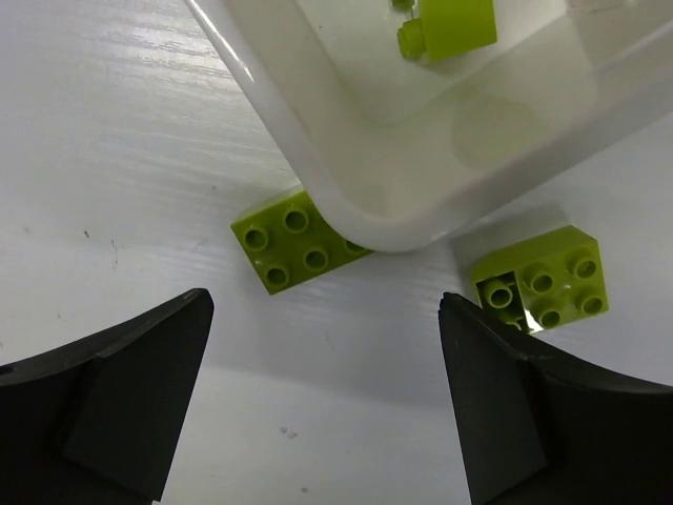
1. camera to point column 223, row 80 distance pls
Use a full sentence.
Judging by eye, point column 223, row 80 is 14.8 centimeters from the camera.
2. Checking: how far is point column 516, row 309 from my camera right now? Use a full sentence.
Measured from the camera, point column 516, row 309 is 15.8 centimeters away.
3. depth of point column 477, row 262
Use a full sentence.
The distance between the lens and point column 477, row 262 is 16.8 centimeters.
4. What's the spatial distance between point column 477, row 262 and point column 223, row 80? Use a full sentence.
The direct distance between point column 477, row 262 and point column 223, row 80 works out to 12.0 centimeters.
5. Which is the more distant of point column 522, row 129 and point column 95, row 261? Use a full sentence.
In this photo, of point column 522, row 129 and point column 95, row 261, the more distant one is point column 95, row 261.
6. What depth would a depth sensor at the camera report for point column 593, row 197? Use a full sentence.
Point column 593, row 197 has a depth from the camera of 16.1 centimeters.
